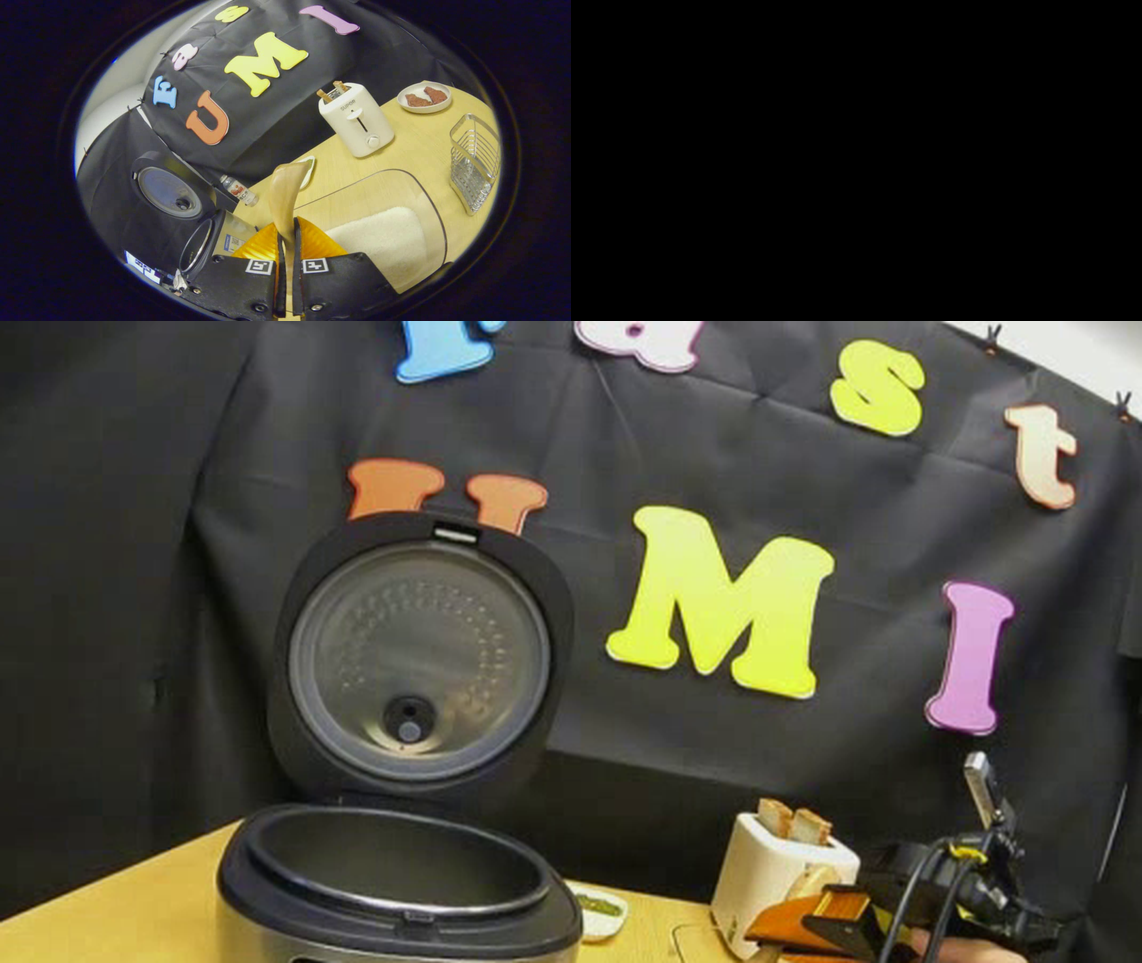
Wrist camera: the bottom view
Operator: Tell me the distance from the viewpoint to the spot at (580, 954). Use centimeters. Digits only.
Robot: 63.4
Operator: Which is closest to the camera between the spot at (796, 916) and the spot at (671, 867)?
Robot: spot at (796, 916)
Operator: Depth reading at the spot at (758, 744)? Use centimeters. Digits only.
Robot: 101.7
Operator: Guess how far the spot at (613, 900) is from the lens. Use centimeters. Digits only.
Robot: 81.9
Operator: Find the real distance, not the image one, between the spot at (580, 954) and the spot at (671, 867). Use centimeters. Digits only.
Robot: 38.6
